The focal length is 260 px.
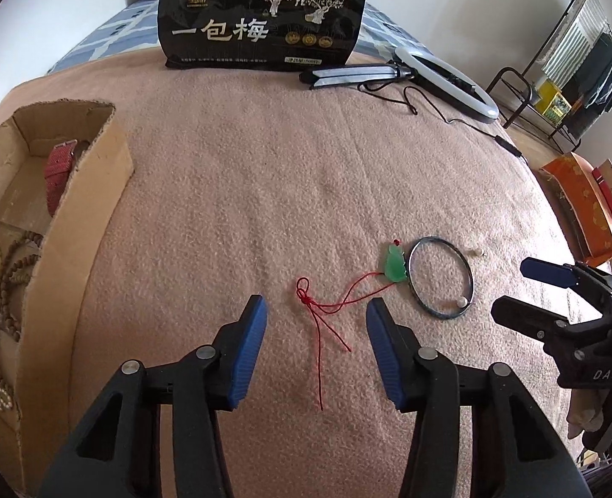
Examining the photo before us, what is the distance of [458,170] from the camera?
10.44 inches

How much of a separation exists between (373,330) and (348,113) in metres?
0.240

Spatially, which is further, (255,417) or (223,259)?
(223,259)

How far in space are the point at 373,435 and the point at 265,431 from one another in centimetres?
6.7

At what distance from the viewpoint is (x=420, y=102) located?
319 millimetres

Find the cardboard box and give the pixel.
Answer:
(79, 240)

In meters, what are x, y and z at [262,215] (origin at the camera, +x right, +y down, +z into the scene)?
(-0.030, -0.023, 0.179)

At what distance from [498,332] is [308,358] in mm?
174

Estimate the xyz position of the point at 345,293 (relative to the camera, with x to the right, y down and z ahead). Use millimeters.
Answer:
(26, 29, 168)

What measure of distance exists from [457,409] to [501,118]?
6.724 ft

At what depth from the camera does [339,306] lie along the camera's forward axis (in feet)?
0.533

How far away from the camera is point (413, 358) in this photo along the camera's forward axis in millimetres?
74

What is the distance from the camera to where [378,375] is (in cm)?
14.8

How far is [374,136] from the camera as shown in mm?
252

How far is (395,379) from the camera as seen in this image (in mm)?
71

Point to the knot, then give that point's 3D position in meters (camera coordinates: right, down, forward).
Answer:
[302, 293], at (-0.002, 0.027, 0.161)

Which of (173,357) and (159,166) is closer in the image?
(173,357)

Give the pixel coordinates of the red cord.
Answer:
[319,317]

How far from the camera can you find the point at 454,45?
1156 mm

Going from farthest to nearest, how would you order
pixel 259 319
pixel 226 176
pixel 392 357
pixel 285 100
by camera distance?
1. pixel 285 100
2. pixel 226 176
3. pixel 259 319
4. pixel 392 357
